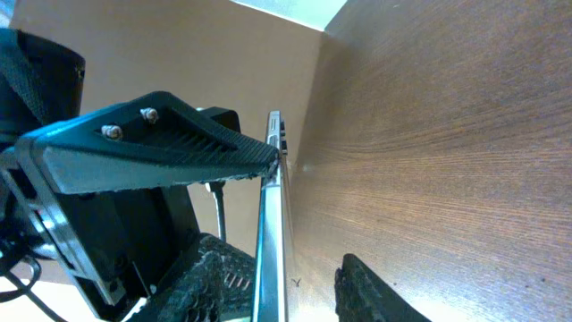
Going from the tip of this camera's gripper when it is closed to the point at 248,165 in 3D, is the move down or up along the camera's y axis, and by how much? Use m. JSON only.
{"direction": "up", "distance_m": 0.033}

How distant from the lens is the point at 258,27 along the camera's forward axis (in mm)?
827

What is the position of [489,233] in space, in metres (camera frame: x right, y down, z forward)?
(0.172, 0.061, 0.240)

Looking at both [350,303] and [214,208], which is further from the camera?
[214,208]

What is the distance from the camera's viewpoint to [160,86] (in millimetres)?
757

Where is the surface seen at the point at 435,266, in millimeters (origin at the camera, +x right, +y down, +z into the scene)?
(150, 104, 284)

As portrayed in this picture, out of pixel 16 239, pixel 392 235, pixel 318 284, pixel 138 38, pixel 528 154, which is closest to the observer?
pixel 16 239

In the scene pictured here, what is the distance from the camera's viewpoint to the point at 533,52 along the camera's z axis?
0.792 feet

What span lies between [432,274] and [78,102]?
0.34 metres

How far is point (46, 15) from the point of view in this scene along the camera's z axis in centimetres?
71.3

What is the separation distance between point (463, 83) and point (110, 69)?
778 mm

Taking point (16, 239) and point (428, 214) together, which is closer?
point (16, 239)

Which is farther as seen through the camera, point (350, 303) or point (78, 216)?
point (78, 216)

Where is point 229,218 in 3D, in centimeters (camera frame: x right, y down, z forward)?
(-14.5, 15.6, 77.6)

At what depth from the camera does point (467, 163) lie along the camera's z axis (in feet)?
0.91

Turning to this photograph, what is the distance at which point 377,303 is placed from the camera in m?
0.06

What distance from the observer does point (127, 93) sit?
0.74 metres

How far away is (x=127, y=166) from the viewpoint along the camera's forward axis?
0.324ft

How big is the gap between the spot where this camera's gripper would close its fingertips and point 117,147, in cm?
6.9

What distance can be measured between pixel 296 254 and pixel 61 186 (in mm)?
593

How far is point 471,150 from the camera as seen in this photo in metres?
0.28

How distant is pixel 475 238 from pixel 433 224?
51 mm

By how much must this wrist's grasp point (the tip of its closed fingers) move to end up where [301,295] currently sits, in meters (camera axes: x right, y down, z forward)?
(0.036, 0.231, 0.475)

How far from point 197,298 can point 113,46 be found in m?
0.85

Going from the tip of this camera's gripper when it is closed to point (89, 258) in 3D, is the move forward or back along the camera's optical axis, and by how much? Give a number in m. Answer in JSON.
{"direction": "forward", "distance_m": 0.024}

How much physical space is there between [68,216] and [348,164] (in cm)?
44.9

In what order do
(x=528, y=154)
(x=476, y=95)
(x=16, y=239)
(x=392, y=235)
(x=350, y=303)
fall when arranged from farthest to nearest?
(x=392, y=235) > (x=476, y=95) > (x=528, y=154) > (x=16, y=239) > (x=350, y=303)
